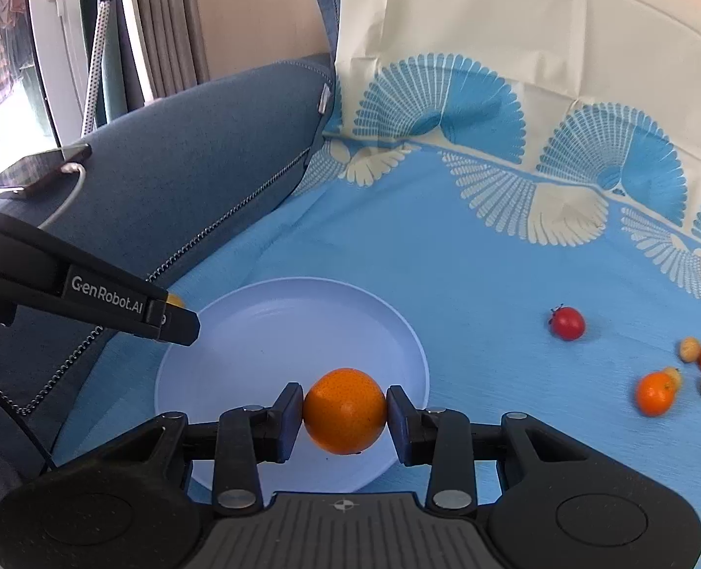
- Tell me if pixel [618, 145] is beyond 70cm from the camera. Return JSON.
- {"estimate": false}
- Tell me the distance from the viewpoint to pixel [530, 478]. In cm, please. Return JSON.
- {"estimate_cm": 5.8}
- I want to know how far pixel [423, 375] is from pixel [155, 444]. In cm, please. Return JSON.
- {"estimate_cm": 18.6}
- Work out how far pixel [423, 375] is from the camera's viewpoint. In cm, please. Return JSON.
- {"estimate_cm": 23.2}
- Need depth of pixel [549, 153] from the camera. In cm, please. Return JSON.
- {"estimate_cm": 43.7}
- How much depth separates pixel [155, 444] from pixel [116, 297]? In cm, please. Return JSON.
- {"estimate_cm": 2.8}
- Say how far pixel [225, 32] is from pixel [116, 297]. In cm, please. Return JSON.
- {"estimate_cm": 91.5}
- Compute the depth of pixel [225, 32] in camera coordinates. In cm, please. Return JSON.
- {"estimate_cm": 71.9}
